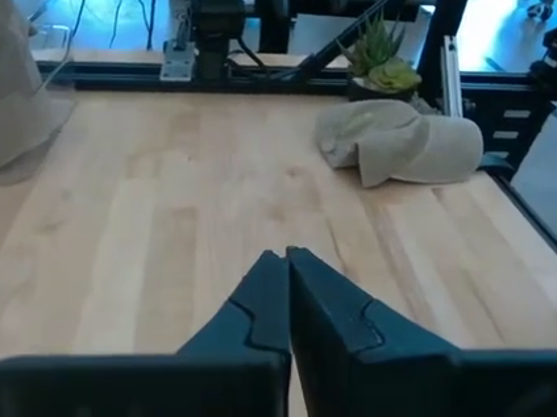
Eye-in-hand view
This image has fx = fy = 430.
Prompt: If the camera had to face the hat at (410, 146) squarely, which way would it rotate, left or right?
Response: right

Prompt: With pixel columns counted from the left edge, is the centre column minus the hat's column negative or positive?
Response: negative

